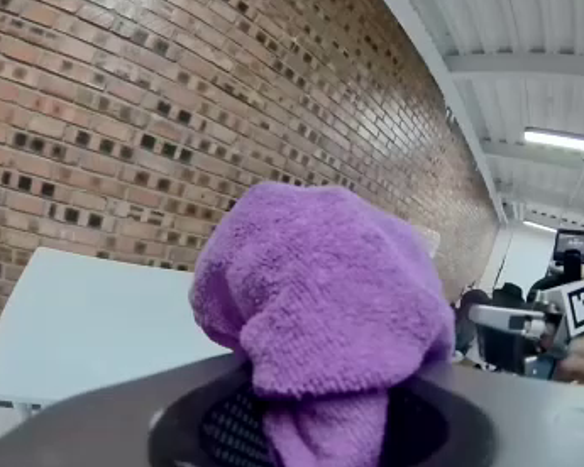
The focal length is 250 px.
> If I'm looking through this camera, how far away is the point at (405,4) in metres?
1.185 m
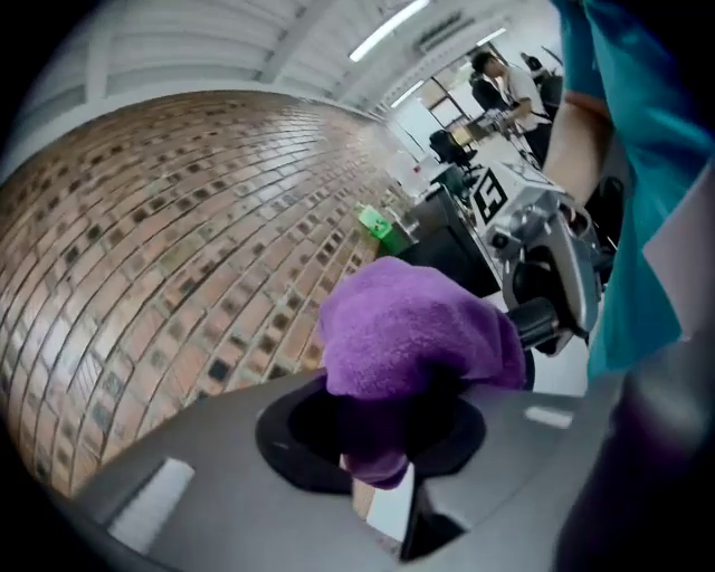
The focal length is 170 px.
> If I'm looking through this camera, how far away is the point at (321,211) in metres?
0.662 m
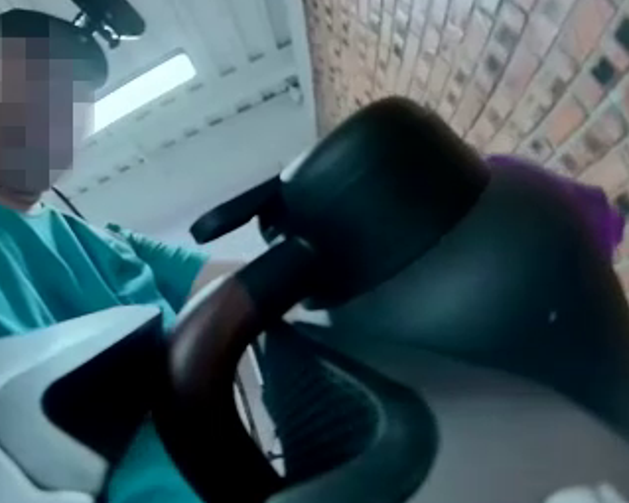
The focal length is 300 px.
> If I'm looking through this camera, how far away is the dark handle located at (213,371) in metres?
0.088 m
